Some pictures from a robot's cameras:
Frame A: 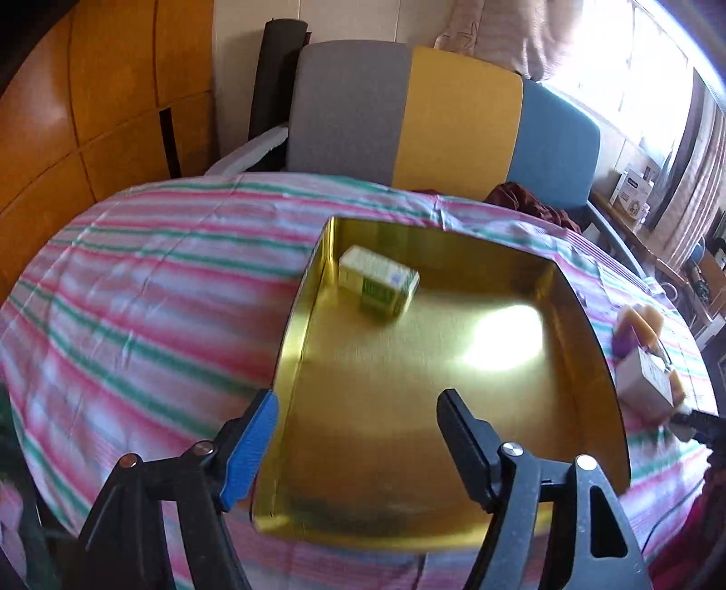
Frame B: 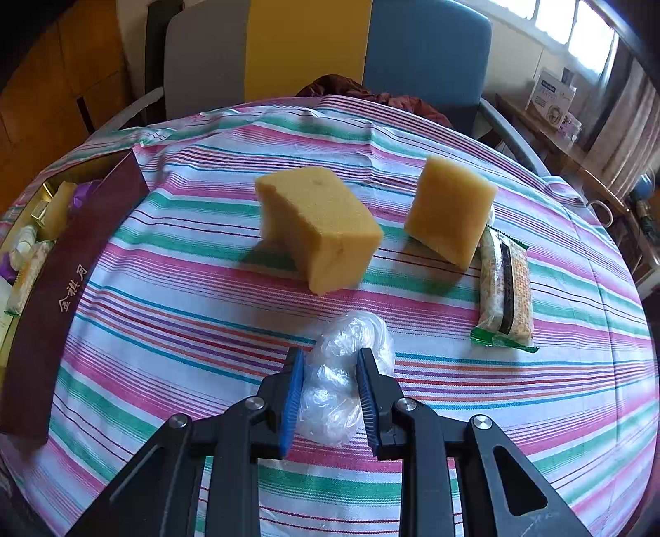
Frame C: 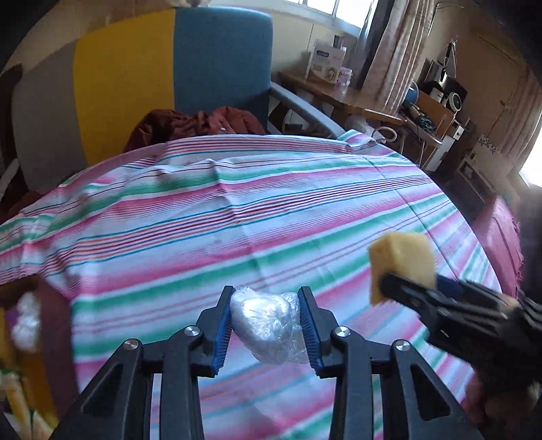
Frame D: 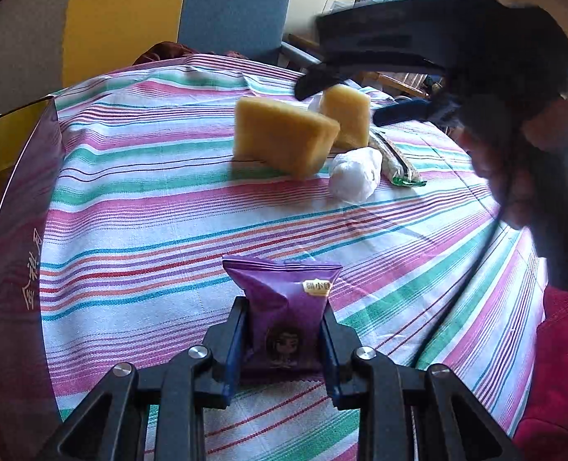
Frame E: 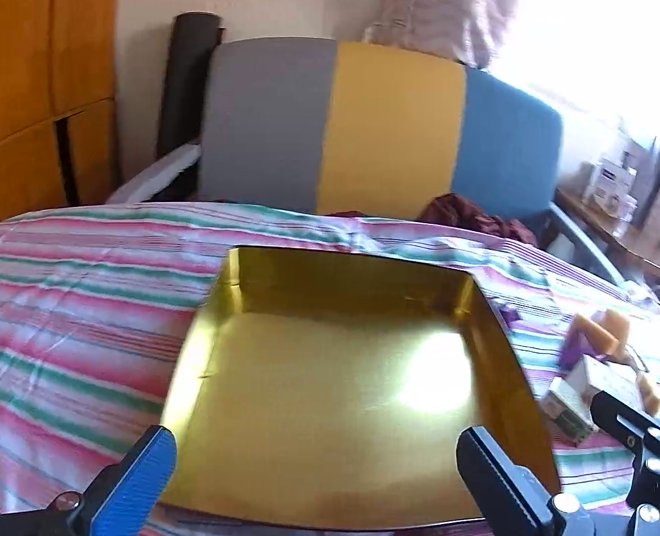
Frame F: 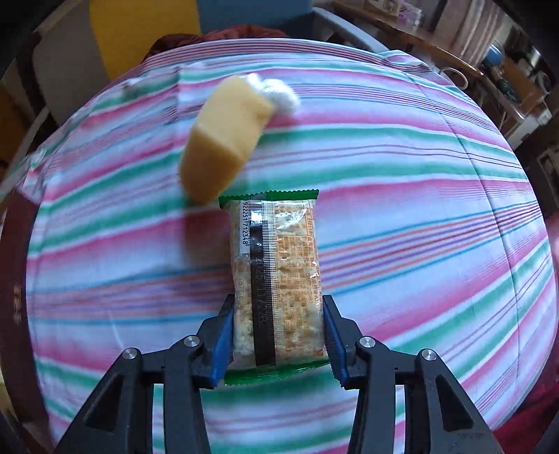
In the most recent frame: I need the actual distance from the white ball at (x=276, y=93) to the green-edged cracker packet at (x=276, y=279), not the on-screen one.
The distance of the white ball at (x=276, y=93) from the green-edged cracker packet at (x=276, y=279) is about 0.144 m.
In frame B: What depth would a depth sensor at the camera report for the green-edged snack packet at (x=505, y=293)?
The green-edged snack packet at (x=505, y=293) lies at roughly 0.144 m from the camera.
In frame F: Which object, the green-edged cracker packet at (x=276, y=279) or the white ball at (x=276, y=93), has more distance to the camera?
Given the green-edged cracker packet at (x=276, y=279) and the white ball at (x=276, y=93), the farther one from the lens is the white ball.
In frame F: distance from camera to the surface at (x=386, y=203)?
Looking through the camera, the surface at (x=386, y=203) is about 0.145 m away.
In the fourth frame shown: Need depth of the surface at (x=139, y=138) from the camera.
The camera depth at the surface at (x=139, y=138) is 0.188 m.
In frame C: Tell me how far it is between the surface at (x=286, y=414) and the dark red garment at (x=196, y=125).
The real-world distance between the surface at (x=286, y=414) and the dark red garment at (x=196, y=125) is approximately 0.520 m.
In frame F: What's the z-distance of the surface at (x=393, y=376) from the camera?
The camera's distance to the surface at (x=393, y=376) comes out to 0.056 m.
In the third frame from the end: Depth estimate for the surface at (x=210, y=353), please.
The estimated depth of the surface at (x=210, y=353) from the camera is 0.071 m.
